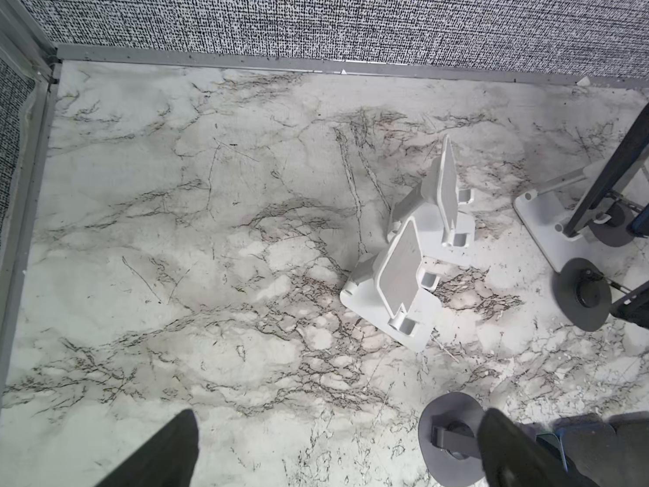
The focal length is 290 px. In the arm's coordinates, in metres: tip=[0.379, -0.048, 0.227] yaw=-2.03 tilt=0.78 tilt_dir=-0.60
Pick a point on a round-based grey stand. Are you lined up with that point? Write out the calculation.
Round-based grey stand: at (454, 413)
Where the gripper would land, going straight down: (303, 380)
Gap right in the image ≈ 0.036 m
Gap up in the image ≈ 0.004 m
Image right, in the arm's axes = (cos(yaw), sin(yaw)) = (cos(-2.03), sin(-2.03)) = (-0.443, -0.896)
Image up, in the arm's axes = (-sin(yaw), cos(yaw)) = (0.896, -0.443)
Move = gap right × image right + gap up × image up = 0.036 × (-0.443, -0.896) + 0.004 × (0.896, -0.443) = (-0.012, -0.034) m
Target = tip + move = (0.379, -0.048) + (-0.012, -0.034) = (0.367, -0.082) m
Distance to move = √((-0.012)² + (-0.034)²) = 0.036 m
Lined up (within 0.02 m)? 0.036 ≥ 0.02, so no
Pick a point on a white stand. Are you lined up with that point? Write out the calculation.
White stand: at (384, 293)
Where the gripper would land, going straight down: (303, 380)
Gap right in the image ≈ 0.057 m
Gap up in the image ≈ 0.066 m
Image right, in the arm's axes = (cos(yaw), sin(yaw)) = (cos(-2.03), sin(-2.03)) = (-0.443, -0.896)
Image up, in the arm's axes = (-sin(yaw), cos(yaw)) = (0.896, -0.443)
Move = gap right × image right + gap up × image up = 0.057 × (-0.443, -0.896) + 0.066 × (0.896, -0.443) = (0.034, -0.080) m
Target = tip + move = (0.379, -0.048) + (0.034, -0.080) = (0.413, -0.128) m
Distance to move = √(0.034² + (-0.080)²) = 0.087 m
Lined up (within 0.02 m)? 0.087 ≥ 0.02, so no
